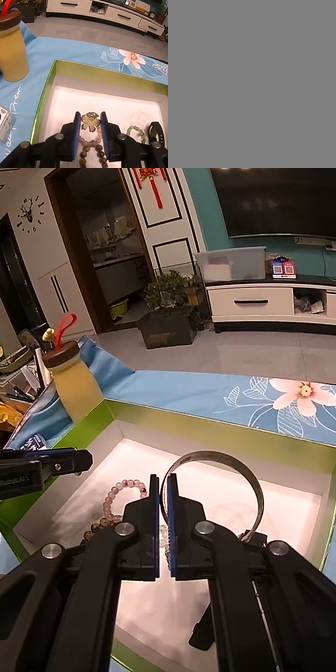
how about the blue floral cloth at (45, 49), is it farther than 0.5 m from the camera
No.
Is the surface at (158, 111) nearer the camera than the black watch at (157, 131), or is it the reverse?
The black watch at (157, 131).
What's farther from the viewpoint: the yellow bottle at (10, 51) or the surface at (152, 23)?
The surface at (152, 23).
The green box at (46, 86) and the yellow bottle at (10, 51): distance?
0.103 m.
